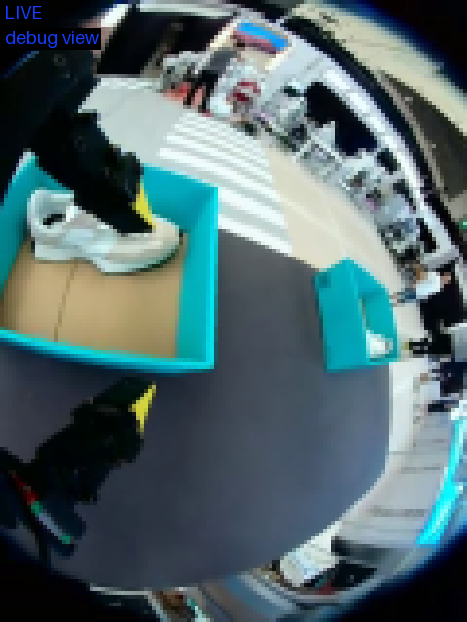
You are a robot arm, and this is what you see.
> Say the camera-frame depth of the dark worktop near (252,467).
roughly 32.8 cm
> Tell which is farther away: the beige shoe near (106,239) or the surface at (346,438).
the surface at (346,438)
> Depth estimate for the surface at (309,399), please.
roughly 45.5 cm
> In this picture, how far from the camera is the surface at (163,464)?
roughly 26.0 cm
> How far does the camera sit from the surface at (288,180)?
roughly 273.8 cm
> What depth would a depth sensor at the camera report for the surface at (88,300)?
roughly 28.2 cm
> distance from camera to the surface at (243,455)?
roughly 33.0 cm
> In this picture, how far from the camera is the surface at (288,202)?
roughly 239.2 cm
